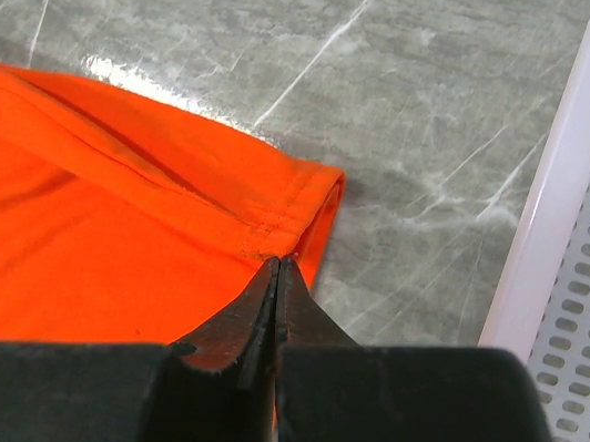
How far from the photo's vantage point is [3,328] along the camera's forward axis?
25.4 cm

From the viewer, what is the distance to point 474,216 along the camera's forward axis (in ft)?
0.725

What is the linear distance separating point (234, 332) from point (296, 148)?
0.521ft

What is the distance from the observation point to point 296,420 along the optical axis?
31 millimetres

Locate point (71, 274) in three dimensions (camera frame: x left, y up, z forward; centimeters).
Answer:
(12.7, -3.0, 24.7)

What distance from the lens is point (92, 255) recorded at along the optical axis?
0.245 meters

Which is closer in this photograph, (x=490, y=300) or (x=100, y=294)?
(x=490, y=300)

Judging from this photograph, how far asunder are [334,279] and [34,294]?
0.172 meters

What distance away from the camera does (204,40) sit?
0.774 feet

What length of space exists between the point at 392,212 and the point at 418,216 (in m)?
0.014

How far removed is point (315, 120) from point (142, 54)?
4.11 inches

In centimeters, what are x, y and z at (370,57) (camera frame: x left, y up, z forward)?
(-3.9, 8.5, 22.5)

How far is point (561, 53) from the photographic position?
212mm

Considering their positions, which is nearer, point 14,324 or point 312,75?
point 312,75

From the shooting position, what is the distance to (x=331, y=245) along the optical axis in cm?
23.1

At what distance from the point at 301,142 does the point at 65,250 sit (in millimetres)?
147

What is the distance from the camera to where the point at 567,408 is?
21.3cm

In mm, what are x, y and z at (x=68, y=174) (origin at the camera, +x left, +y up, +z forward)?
(127, 26, 244)

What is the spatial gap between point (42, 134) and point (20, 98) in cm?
2.3

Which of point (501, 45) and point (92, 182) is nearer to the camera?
point (501, 45)

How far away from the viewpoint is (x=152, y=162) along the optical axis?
0.764ft
